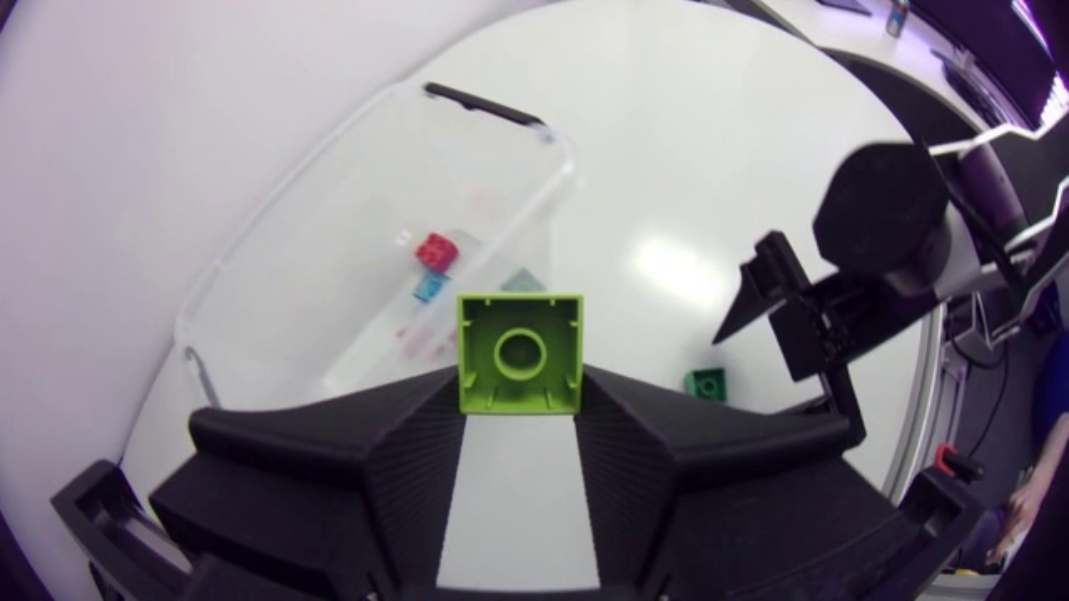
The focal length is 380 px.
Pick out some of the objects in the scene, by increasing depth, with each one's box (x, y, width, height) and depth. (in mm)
clear plastic container: [175, 83, 400, 326], 305 mm
blue block: [413, 270, 36, 34], 366 mm
red block: [416, 234, 42, 40], 372 mm

